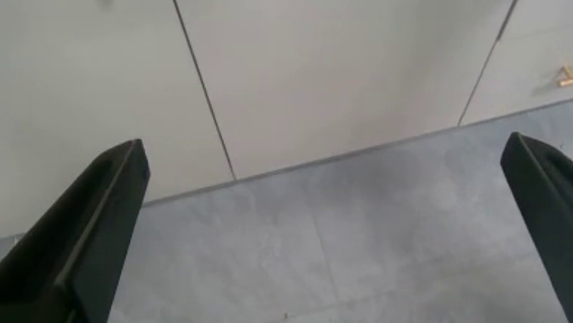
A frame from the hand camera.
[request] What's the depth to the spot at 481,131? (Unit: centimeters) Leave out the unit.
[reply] 95.7
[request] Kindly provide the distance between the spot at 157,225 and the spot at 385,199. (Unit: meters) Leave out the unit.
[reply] 0.430
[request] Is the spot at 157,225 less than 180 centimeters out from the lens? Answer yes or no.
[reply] yes
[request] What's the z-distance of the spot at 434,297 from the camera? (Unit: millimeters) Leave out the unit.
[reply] 814
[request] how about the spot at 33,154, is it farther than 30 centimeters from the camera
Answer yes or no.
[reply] yes
